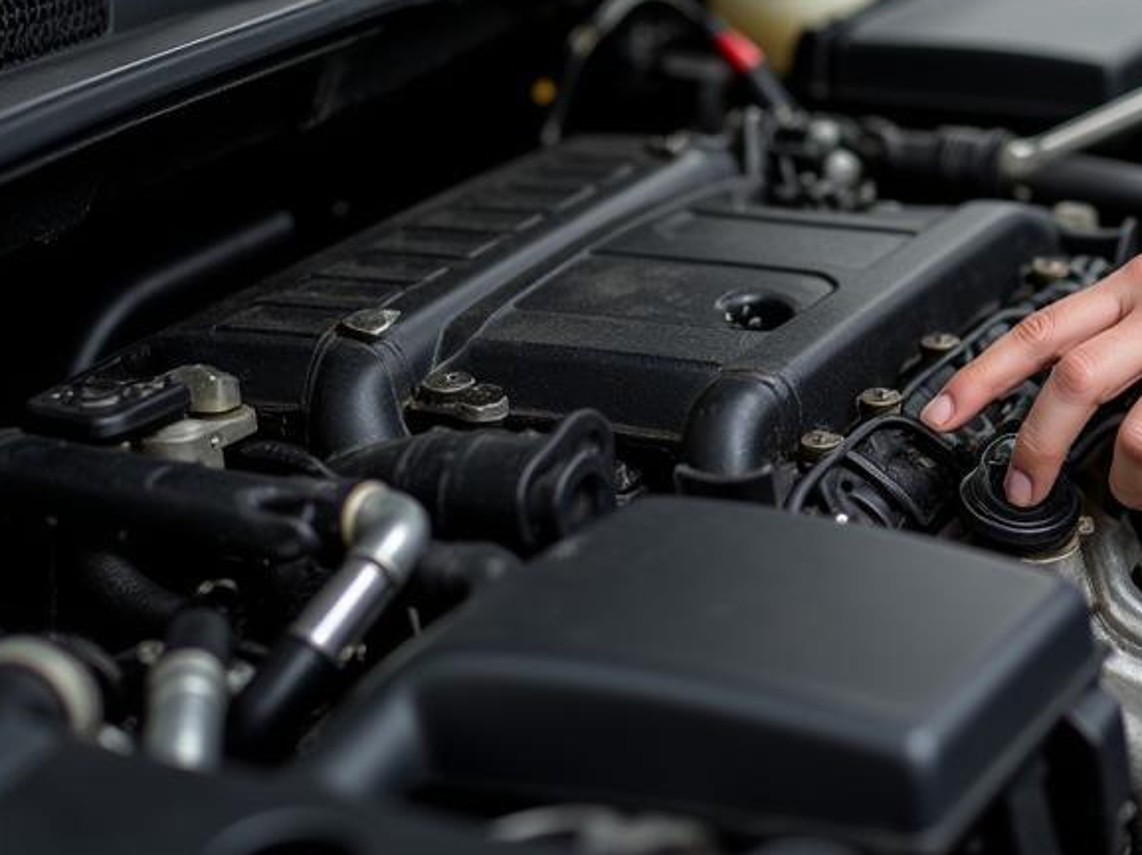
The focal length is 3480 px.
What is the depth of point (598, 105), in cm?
212.3
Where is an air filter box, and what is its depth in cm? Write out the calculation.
Position in the image: (761, 693)
Endpoints: (379, 673), (1113, 711)
Apparent span = √((1113 - 379)² + (711 - 673)²) = 735 px
True span ≈ 28.5 cm
Distance from the camera = focal length × true span / apparent span = 3480 × 28.5 / 735 = 134.9 cm
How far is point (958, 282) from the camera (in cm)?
176.0
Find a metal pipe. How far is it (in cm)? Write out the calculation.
Position in the image: (331, 620)
Endpoints: (244, 757), (410, 495)
Apparent span = √((410 - 244)² + (757 - 495)²) = 310 px
True span ≈ 12.6 cm
Distance from the camera = focal length × true span / apparent span = 3480 × 12.6 / 310 = 141.4 cm
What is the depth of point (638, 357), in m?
1.636
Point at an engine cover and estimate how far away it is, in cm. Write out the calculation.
Position in the image: (618, 309)
Endpoints: (147, 351), (1055, 236)
Apparent span = √((1055 - 147)² + (351 - 236)²) = 915 px
True span ≈ 44.7 cm
Distance from the camera = focal length × true span / apparent span = 3480 × 44.7 / 915 = 170.0 cm
